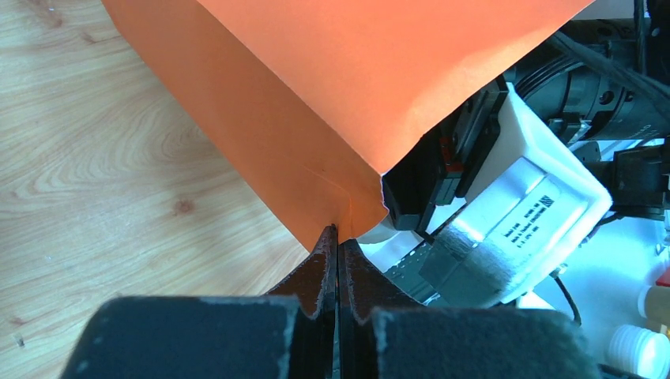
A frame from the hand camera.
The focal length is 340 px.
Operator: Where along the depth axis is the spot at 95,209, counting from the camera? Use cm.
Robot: 25.5 cm
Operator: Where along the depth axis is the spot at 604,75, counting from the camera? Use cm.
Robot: 14.0 cm
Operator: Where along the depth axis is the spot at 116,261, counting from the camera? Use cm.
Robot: 26.2 cm
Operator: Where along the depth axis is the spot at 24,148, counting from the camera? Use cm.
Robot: 23.5 cm
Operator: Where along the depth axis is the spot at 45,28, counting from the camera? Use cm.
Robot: 23.9 cm
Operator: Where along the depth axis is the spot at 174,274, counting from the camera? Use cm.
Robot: 28.2 cm
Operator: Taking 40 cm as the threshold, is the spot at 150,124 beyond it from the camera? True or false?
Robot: False
